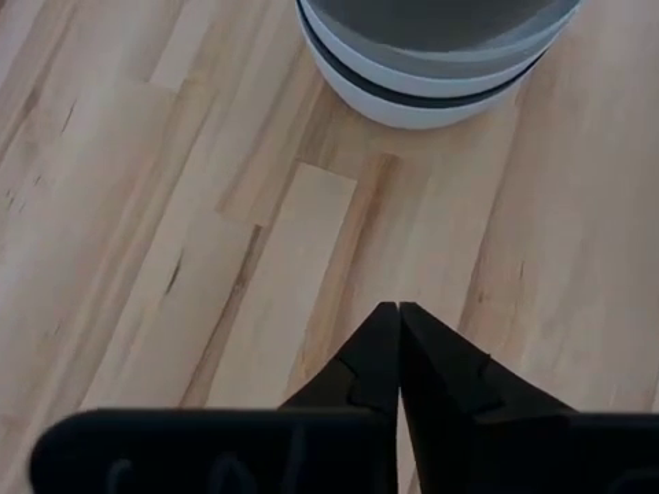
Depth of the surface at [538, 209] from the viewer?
29.6 cm
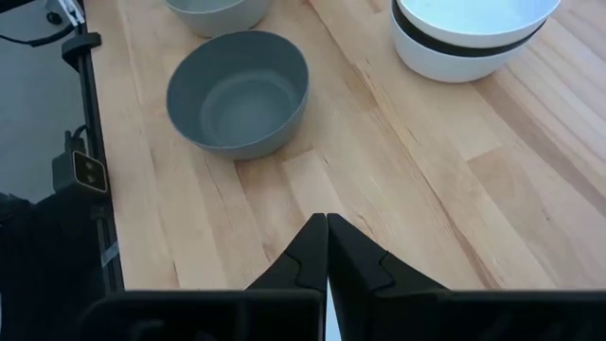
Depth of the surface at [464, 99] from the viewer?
35.7 cm
